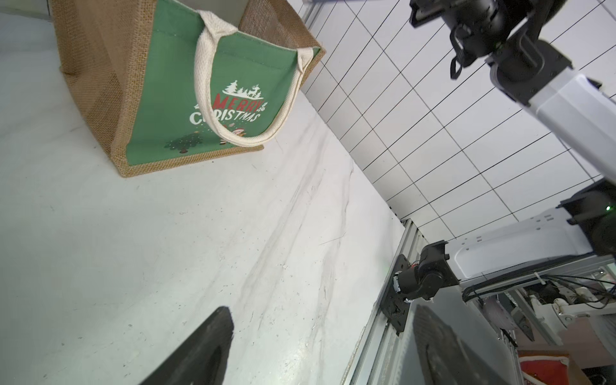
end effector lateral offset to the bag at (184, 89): left: 14.6 cm
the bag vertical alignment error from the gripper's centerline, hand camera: up: 7.7 cm
